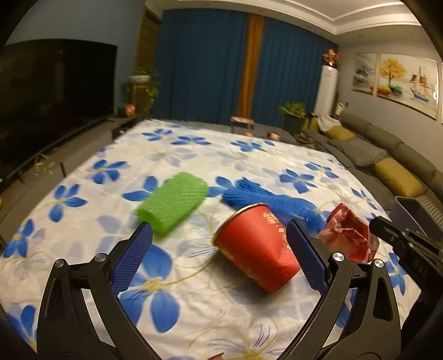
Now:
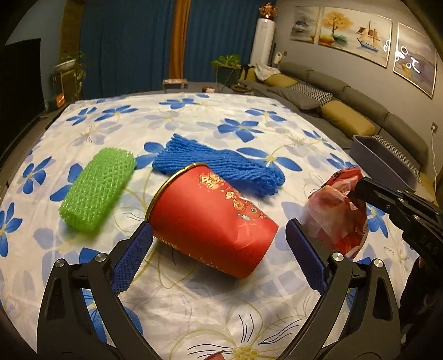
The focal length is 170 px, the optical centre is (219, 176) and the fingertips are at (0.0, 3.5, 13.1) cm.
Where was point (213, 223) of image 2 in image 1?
[265, 247]
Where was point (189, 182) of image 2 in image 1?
[254, 215]
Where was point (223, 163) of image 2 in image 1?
[280, 206]
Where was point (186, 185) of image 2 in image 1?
[251, 217]
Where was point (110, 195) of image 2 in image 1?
[185, 210]
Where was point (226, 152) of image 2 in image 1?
[283, 198]
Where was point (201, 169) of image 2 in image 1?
[264, 208]
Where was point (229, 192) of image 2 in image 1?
[281, 228]
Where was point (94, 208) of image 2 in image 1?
[171, 216]
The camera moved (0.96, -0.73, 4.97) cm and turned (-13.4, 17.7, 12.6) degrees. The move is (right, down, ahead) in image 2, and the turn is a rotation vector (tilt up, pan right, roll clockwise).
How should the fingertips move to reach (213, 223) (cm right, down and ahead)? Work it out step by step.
In image 1: (265, 247)
Lens distortion: too large to triangulate
Depth by eye ≈ 10.5 cm
Right of the camera = (x - centre x) · depth / focal length = (213 - 219) · 10.5 / 170 = -0.4 cm
Down from the camera = (y - centre y) · depth / focal length = (223 - 176) · 10.5 / 170 = 2.9 cm
Offset = (right, down, depth) - fingertips = (-0.4, 2.9, 10.5) - (0.0, 3.5, 13.1) = (-0.4, -0.6, -2.6) cm
If I closed now, would that point be between the fingertips? maybe
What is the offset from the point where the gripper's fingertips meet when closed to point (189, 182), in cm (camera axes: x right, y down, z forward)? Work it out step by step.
In image 1: (254, 215)
Lens distortion: too large to triangulate
Depth by eye ≈ 11.9 cm
Right of the camera = (x - centre x) · depth / focal length = (189 - 219) · 11.9 / 170 = -2.1 cm
Down from the camera = (y - centre y) · depth / focal length = (182 - 176) · 11.9 / 170 = 0.4 cm
Offset = (right, down, depth) - fingertips = (-2.1, 0.4, 11.9) - (0.0, 3.5, 13.1) = (-2.1, -3.1, -1.2) cm
If I closed now, would that point be between the fingertips? no
